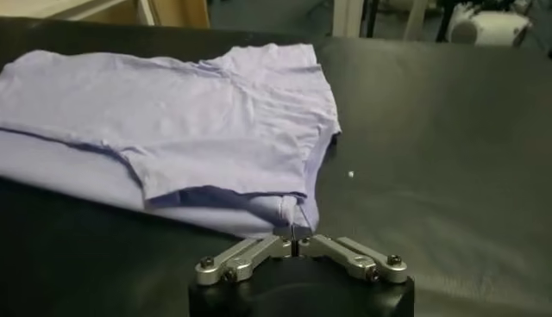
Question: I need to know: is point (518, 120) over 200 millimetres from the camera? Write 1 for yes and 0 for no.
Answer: 1

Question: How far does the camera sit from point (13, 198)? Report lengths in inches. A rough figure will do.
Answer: Approx. 11 inches.

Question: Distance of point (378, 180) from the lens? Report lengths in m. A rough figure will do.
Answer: Approx. 0.28 metres.

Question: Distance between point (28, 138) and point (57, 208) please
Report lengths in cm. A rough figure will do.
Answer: Approx. 13 centimetres.

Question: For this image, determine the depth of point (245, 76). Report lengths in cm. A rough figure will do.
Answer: Approx. 41 centimetres.

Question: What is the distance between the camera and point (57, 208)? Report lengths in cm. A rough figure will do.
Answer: Approx. 28 centimetres.

